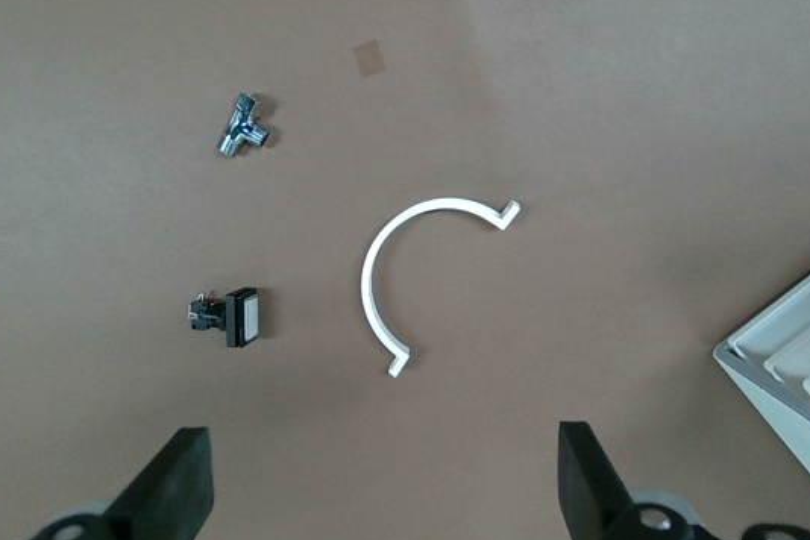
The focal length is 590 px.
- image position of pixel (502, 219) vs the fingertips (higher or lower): higher
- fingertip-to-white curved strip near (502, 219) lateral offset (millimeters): right: 80
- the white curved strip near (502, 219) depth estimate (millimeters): 534
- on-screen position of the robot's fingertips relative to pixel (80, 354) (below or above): below
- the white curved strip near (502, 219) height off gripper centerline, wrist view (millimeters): up: 25
